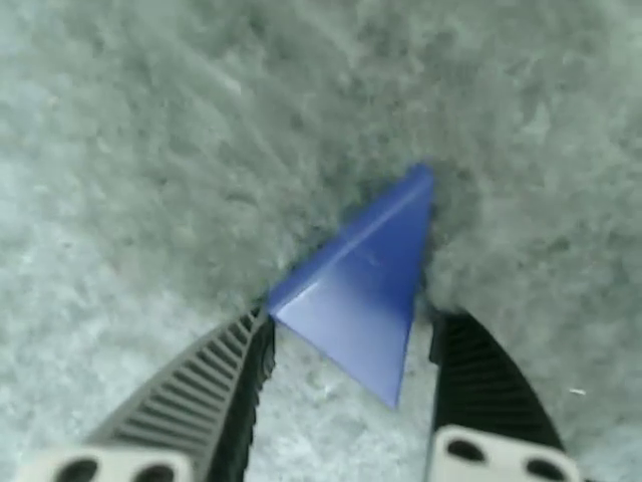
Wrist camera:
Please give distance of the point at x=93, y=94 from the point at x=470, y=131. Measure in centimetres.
roughly 7.4 centimetres
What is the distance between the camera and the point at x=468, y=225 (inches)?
roughly 4.2 inches
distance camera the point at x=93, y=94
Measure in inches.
roughly 3.3 inches
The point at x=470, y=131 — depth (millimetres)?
roughly 95 millimetres
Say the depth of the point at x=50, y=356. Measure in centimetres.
roughly 11.7 centimetres
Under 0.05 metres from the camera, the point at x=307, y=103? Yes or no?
no
